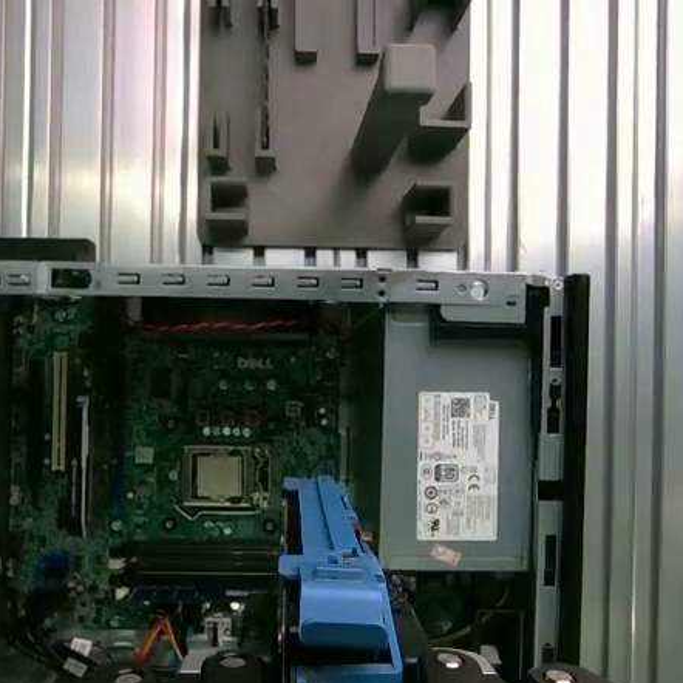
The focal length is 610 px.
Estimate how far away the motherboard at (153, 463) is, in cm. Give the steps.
Real span ≈ 24.3 cm
Endpoints: (11, 460), (338, 469)
Apparent span = √((338 - 11)² + (469 - 460)²) = 327 px
Distance = focal length · real span / apparent span = 610 · 24.3 / 327 = 45.3 cm
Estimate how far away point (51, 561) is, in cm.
44.6
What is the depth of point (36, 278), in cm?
29.7
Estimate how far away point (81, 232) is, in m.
0.467
